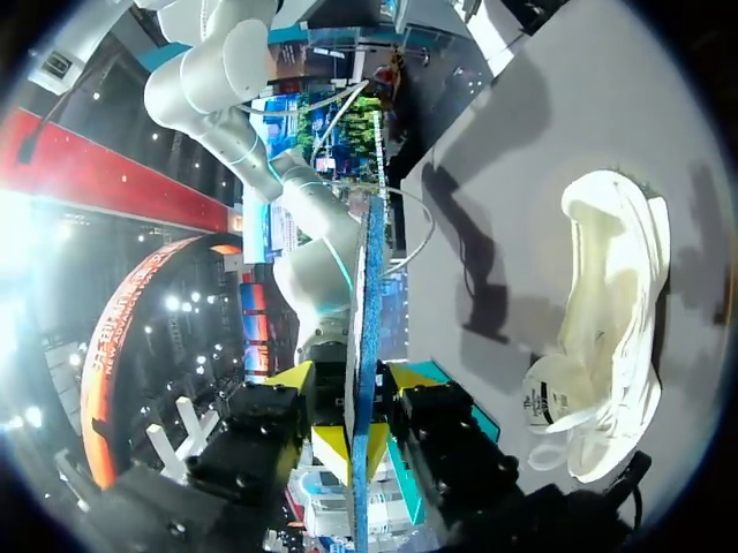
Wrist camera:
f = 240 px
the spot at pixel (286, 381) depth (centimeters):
8.8
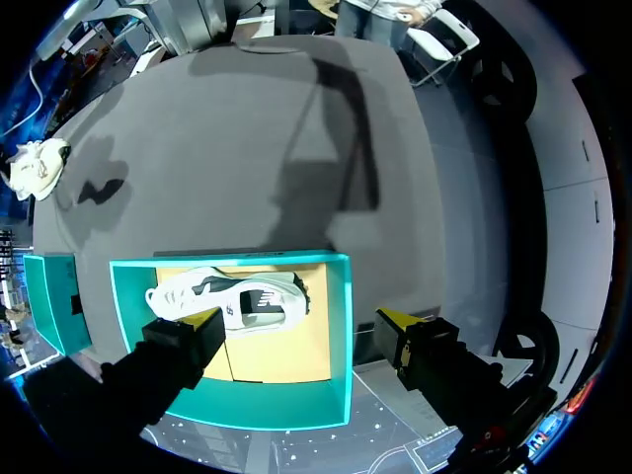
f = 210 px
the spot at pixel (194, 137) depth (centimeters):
37.2
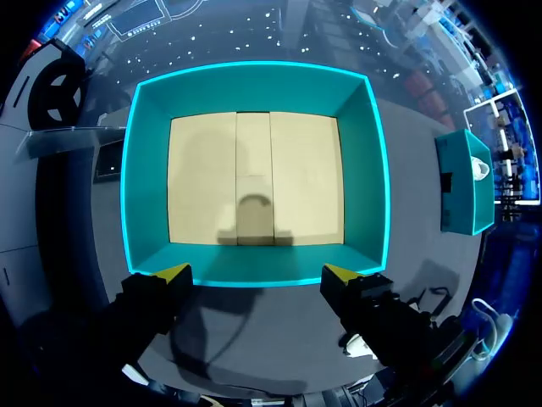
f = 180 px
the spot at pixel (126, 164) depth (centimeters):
19.5
